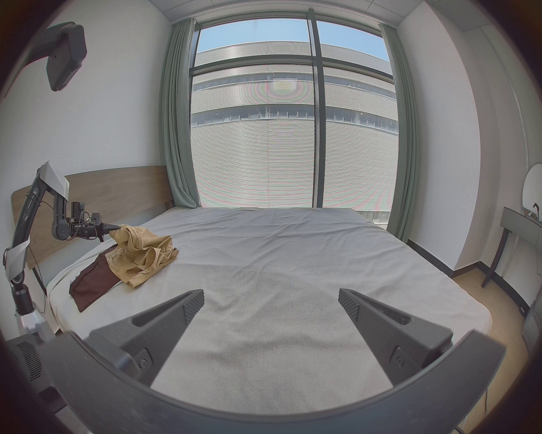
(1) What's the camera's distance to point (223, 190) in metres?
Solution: 1.54 m or so.
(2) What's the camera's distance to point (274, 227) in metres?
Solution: 0.97 m or so.
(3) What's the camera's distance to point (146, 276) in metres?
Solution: 0.44 m or so.
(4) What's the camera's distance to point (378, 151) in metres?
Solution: 1.29 m or so.
